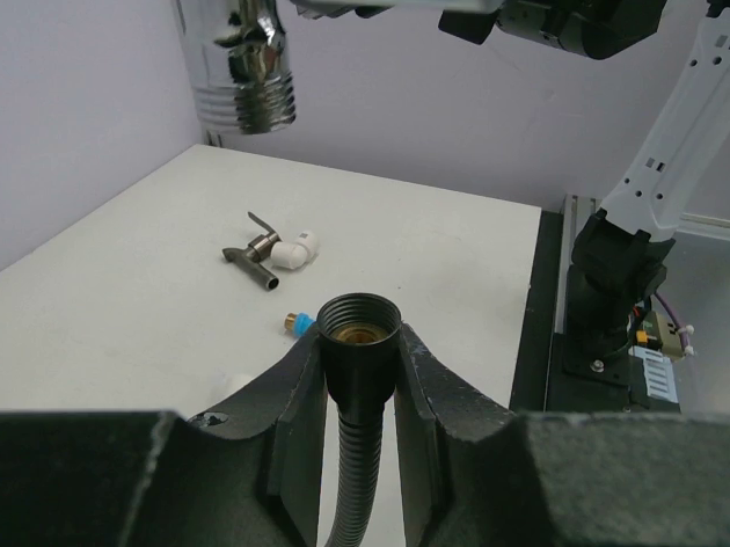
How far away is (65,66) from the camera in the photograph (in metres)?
0.66

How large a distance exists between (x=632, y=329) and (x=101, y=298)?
2.175 feet

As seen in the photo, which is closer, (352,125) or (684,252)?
(684,252)

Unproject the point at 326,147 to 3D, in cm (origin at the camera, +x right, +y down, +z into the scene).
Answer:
(-7.7, -25.0, 90.8)

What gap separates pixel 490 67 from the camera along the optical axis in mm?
716

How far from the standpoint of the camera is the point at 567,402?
0.47 m

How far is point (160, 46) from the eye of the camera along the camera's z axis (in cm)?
81.0

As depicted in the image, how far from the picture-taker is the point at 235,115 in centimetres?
8.8

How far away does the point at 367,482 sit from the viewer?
14.7 centimetres

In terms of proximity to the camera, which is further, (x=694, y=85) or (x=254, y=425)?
(x=694, y=85)

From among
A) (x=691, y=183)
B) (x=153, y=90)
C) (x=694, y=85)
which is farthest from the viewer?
(x=153, y=90)

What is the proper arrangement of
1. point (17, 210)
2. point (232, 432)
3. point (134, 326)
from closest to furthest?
point (232, 432) → point (134, 326) → point (17, 210)

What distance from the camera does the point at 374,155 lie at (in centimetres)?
88.0

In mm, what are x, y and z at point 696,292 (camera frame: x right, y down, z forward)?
(445, 26, 601)

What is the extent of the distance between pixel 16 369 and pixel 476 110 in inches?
29.07

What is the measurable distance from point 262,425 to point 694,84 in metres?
0.47

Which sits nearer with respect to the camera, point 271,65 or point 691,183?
point 271,65

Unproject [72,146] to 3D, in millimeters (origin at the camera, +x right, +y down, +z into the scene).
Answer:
(-452, -196, 699)

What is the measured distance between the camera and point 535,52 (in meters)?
0.68

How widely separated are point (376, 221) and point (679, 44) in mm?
483

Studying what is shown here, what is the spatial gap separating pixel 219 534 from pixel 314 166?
2.825ft

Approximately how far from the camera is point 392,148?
85.9 cm

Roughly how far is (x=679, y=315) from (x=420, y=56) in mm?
541
